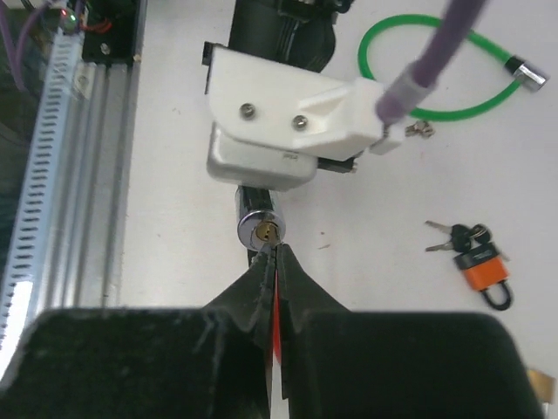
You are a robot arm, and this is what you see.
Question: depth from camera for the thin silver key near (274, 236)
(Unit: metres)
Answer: 0.172 m.

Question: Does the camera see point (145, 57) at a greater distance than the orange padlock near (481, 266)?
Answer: Yes.

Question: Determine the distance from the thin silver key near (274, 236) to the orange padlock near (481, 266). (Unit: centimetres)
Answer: 30.5 cm.

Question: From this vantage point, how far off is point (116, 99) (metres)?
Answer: 0.459 m.

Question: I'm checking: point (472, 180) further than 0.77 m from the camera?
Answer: No.

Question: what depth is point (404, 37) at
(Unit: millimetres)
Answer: 506 mm.

